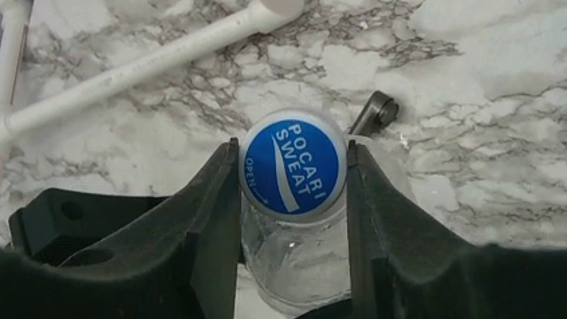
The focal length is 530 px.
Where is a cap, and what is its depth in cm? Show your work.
Position in the image: (294, 152)
Opposite edges: (292, 109), (292, 220)
Apparent size = 220 - 109 = 111 px
True size ≈ 3.0 cm
Distance = focal length · true size / apparent size = 530 · 3.0 / 111 = 14.3 cm
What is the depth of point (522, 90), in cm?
41.1
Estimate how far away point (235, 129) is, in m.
0.516
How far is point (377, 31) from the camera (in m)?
0.471
